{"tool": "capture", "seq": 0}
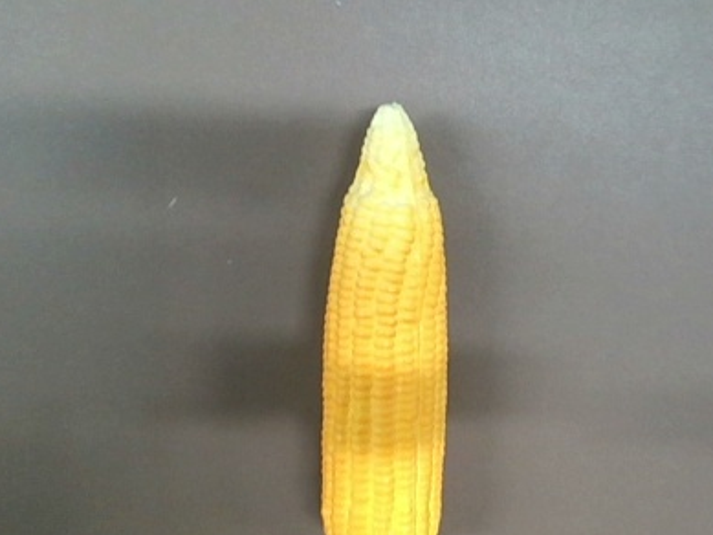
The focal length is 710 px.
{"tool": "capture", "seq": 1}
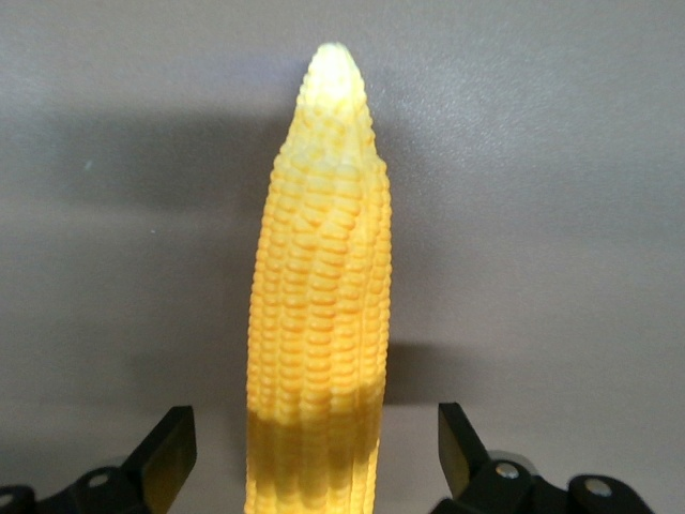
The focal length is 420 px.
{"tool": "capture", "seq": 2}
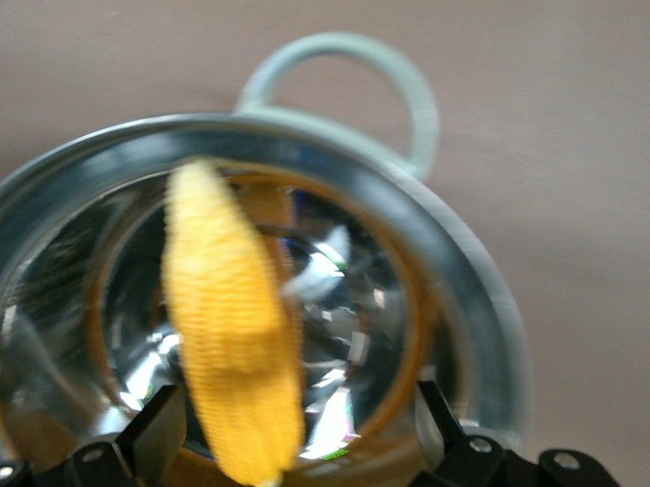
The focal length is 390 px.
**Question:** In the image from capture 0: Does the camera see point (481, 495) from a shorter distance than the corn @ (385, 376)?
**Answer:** no

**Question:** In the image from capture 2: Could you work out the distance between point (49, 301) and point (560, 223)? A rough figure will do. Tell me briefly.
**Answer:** Between point (49, 301) and point (560, 223), the distance is 31 cm.

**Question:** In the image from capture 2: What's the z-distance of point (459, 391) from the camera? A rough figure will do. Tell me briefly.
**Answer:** Looking through the camera, point (459, 391) is about 18 cm away.

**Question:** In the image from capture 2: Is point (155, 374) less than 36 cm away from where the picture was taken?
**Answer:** yes

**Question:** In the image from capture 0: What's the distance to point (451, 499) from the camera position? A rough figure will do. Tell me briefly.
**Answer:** Point (451, 499) appears at a camera distance of 30 cm.

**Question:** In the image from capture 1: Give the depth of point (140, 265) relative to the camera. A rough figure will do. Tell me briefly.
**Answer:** Seen from the camera, point (140, 265) lies at a depth of 16 cm.

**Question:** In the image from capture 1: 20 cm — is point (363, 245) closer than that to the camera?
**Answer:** yes

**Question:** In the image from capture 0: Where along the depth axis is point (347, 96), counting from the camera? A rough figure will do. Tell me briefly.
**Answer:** The range from the camera to point (347, 96) is 27 cm.

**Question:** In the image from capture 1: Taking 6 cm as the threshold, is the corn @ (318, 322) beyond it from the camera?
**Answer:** yes

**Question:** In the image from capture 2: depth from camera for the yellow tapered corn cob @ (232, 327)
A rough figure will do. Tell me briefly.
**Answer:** The yellow tapered corn cob @ (232, 327) appears at a camera distance of 17 cm.

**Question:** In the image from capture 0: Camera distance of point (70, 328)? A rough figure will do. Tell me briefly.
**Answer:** Relative to the camera, point (70, 328) sits at a depth of 30 cm.

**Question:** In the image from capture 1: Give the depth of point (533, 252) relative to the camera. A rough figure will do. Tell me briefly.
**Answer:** The camera sees point (533, 252) at a depth of 15 cm.

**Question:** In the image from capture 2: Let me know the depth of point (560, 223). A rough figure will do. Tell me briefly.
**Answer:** Measured from the camera, point (560, 223) is 27 cm away.

